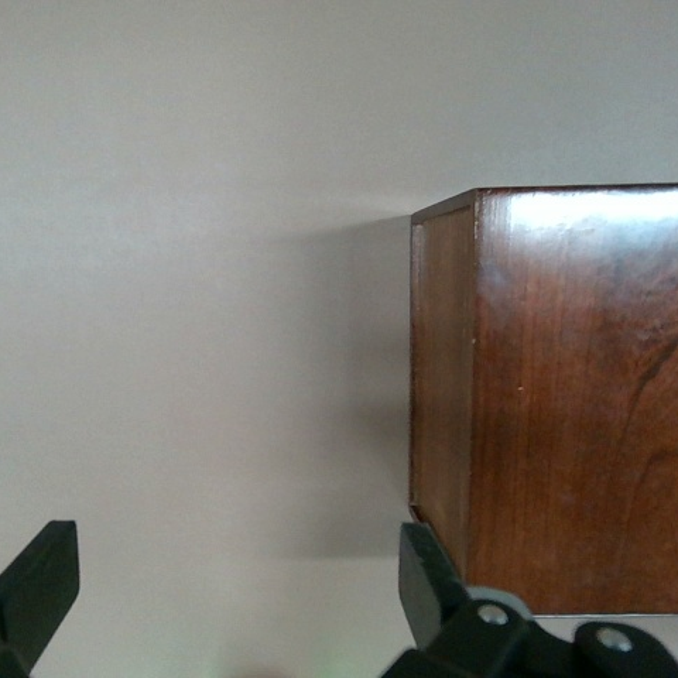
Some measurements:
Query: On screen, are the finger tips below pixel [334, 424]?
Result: Yes.
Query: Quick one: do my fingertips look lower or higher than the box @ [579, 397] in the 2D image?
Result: In the 2D image, the fingertips appear lower than the box @ [579, 397].
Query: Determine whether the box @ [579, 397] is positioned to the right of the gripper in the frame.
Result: Yes
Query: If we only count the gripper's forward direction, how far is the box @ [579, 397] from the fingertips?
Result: 25.5cm more.
